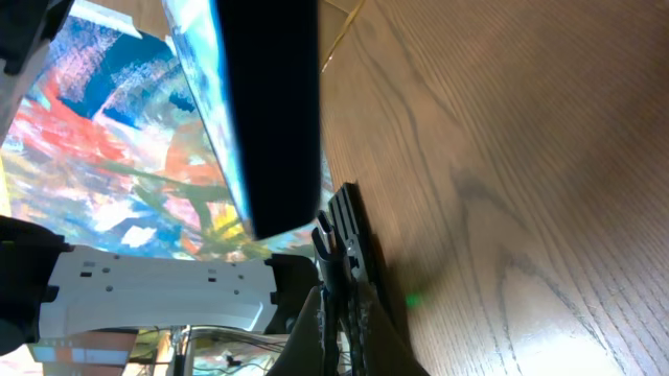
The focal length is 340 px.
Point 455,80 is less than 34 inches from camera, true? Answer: Yes
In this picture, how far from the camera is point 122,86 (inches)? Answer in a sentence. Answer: Looking through the camera, point 122,86 is about 30.7 inches away.
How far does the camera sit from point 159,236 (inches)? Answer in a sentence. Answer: The camera sees point 159,236 at a depth of 48.7 inches.
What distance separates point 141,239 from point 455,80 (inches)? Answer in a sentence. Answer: The vector from point 141,239 to point 455,80 has a length of 48.0 inches.
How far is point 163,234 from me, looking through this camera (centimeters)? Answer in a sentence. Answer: Point 163,234 is at a depth of 123.7 centimeters.
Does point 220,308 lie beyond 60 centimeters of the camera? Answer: No
